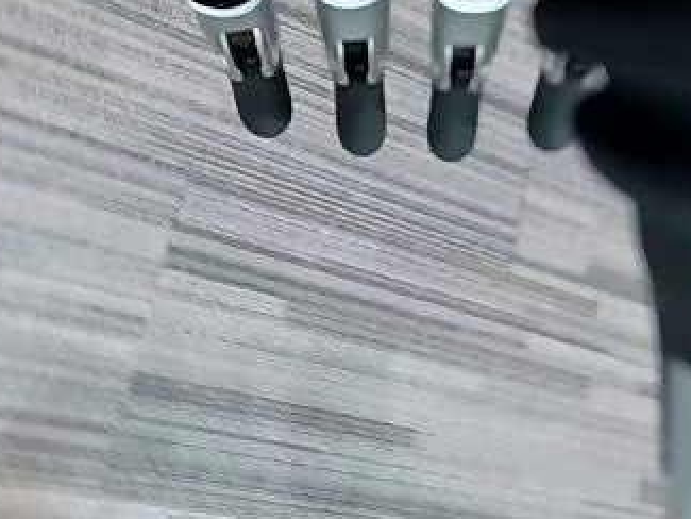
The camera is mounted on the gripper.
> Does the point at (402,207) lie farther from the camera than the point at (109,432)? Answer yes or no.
yes
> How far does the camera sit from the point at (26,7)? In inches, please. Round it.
around 24 in
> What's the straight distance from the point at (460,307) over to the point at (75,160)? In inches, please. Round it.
around 15 in
